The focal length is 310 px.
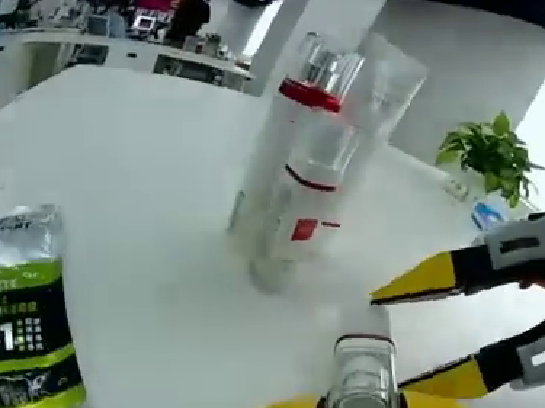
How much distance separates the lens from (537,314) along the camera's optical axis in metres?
0.335

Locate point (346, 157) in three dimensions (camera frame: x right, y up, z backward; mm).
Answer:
(42, 28, -175)

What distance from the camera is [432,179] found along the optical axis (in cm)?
102.6

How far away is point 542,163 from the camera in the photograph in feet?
5.440

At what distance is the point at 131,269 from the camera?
0.583 feet

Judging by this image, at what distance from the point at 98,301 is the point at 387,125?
9.14 inches

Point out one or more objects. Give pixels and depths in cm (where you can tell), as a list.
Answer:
- white table (122, 179): 26.5 cm
- standing red-capped bottle (308, 164): 17.4 cm
- small clear bottle (362, 382)

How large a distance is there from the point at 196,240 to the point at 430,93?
303.4 cm

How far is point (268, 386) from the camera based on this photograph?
13.8 cm

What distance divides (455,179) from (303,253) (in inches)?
40.34

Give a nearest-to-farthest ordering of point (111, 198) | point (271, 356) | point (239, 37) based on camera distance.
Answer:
point (271, 356), point (111, 198), point (239, 37)

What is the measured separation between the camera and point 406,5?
2.953 metres

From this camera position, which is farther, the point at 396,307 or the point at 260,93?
the point at 260,93

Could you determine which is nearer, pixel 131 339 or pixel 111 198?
pixel 131 339

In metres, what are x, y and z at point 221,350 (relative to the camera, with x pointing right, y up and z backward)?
(-0.031, -0.076, -0.150)

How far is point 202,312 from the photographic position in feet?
0.555

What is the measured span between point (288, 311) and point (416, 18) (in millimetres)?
3788

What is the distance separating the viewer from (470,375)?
10.9cm
